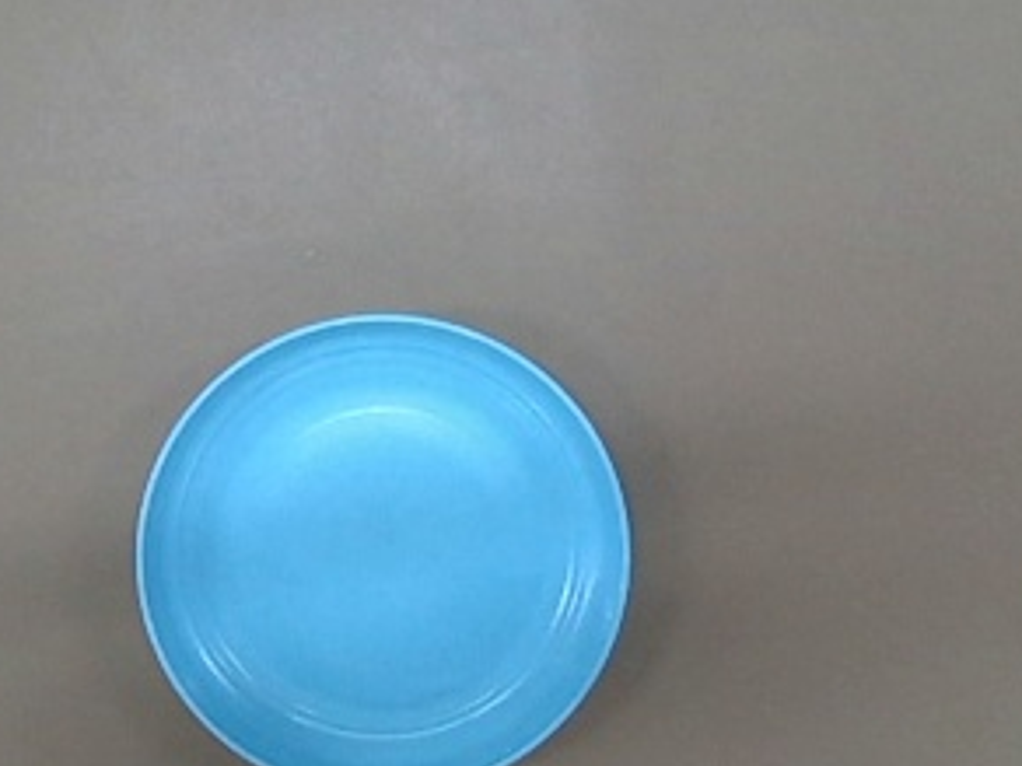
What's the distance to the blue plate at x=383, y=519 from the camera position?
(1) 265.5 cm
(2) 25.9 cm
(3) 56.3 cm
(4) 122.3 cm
(3)
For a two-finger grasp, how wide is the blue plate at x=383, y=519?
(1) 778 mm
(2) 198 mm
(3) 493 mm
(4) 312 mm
(2)
